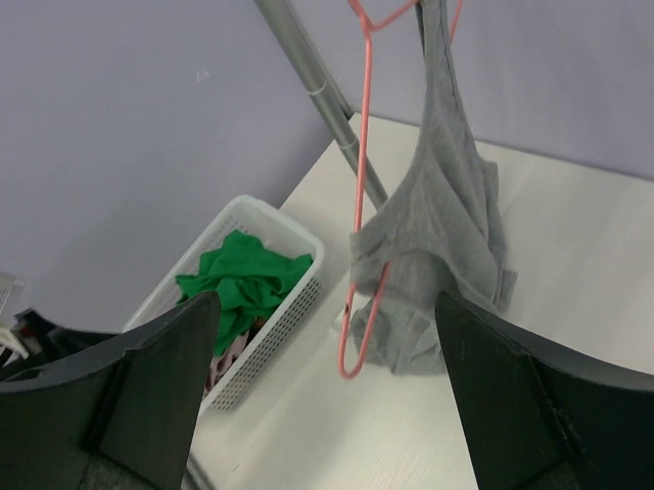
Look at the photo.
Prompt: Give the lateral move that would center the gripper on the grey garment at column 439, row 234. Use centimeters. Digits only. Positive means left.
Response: -10.2

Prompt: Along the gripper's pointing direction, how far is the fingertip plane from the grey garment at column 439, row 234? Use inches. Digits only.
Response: 6.5

